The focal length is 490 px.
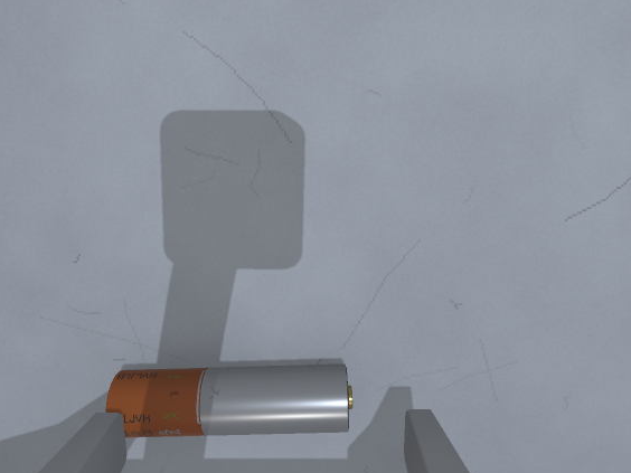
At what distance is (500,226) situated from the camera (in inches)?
5.38

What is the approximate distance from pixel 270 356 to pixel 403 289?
44 mm

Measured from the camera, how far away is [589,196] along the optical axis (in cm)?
13.4

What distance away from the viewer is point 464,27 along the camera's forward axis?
12.4 cm

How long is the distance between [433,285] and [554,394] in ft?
0.169

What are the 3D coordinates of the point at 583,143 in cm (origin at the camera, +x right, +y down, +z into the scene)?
(7.1, -2.5, 13.1)

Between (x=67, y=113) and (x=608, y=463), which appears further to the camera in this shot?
(x=608, y=463)

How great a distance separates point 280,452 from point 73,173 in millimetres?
103

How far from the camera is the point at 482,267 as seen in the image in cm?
14.0

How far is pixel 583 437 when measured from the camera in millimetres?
153

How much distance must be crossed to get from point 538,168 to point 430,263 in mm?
39

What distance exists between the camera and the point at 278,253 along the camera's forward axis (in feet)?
0.458

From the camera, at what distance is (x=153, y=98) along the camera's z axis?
13.0 centimetres

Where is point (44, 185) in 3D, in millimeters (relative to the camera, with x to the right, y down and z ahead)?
(-74, -14, 136)

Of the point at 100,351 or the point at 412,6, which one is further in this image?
the point at 100,351

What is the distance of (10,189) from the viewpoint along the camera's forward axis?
0.448ft

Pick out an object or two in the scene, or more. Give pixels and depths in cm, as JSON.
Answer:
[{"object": "battery", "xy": [232, 400], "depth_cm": 13.2}]
